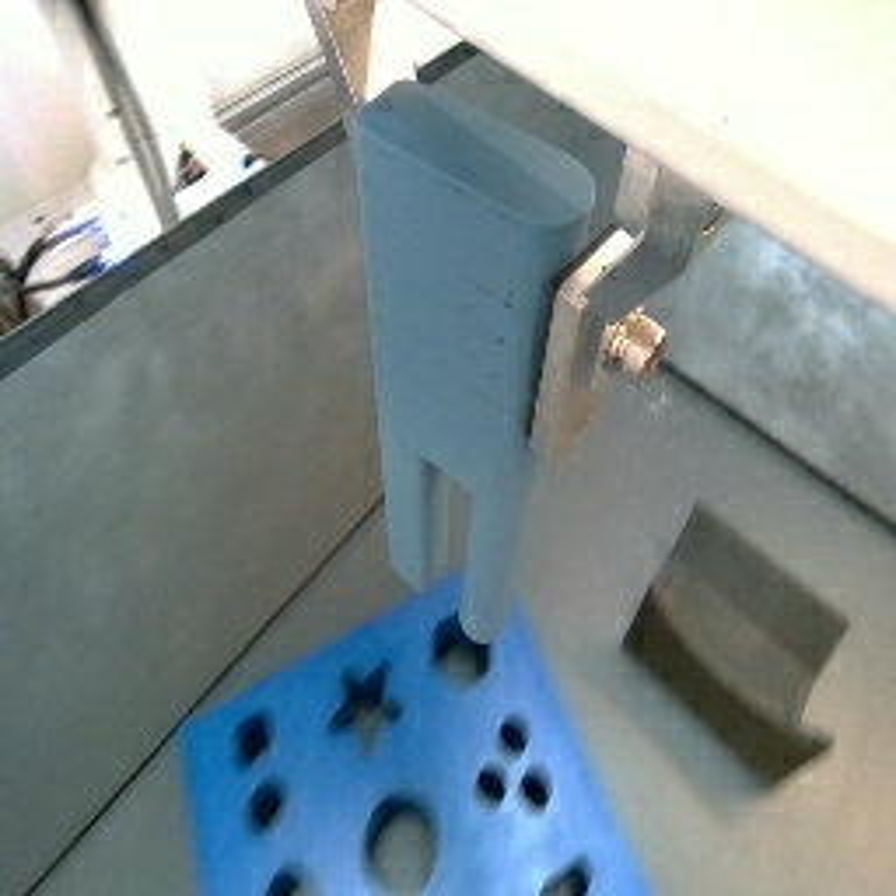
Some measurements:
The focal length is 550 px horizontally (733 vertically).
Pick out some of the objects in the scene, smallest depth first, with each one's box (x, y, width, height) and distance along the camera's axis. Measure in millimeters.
blue board with holes: [182, 578, 466, 318], 333 mm
gray curved block: [626, 504, 221, 276], 419 mm

